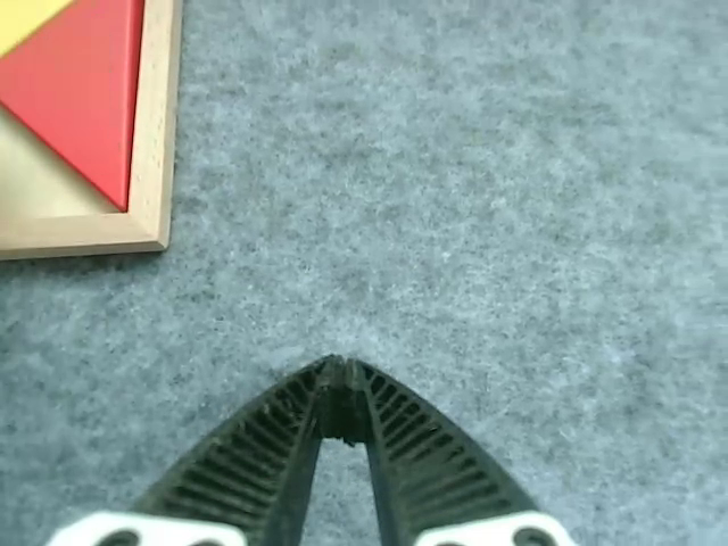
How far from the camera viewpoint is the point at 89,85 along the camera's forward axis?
163 millimetres

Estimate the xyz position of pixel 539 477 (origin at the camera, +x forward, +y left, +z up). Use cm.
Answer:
(14.1, -4.4, -5.6)

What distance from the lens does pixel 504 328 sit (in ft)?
0.499

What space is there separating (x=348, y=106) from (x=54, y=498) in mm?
144

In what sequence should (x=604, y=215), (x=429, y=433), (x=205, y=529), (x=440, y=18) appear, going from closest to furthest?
1. (x=205, y=529)
2. (x=429, y=433)
3. (x=604, y=215)
4. (x=440, y=18)

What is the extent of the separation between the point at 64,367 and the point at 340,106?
0.382 feet

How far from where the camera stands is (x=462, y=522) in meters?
0.078

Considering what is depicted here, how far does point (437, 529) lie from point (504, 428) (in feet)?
0.239

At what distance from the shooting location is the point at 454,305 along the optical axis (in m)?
0.154

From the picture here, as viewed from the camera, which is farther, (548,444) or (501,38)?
(501,38)

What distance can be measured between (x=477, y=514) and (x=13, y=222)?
15.1cm

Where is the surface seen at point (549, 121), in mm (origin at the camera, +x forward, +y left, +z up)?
(172, -58, 51)

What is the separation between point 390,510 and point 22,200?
0.489ft

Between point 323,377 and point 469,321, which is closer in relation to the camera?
point 323,377

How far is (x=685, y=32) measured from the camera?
7.22 inches

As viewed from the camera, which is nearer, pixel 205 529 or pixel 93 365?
pixel 205 529

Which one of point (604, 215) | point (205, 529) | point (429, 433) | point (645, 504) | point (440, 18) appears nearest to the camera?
point (205, 529)

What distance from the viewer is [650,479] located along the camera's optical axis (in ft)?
0.462

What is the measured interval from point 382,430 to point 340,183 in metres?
0.089

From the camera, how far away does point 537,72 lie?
0.178 m

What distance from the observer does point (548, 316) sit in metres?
0.153

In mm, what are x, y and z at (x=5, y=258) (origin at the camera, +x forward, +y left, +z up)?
(153, 111, 4)

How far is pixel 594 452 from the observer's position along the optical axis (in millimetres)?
143
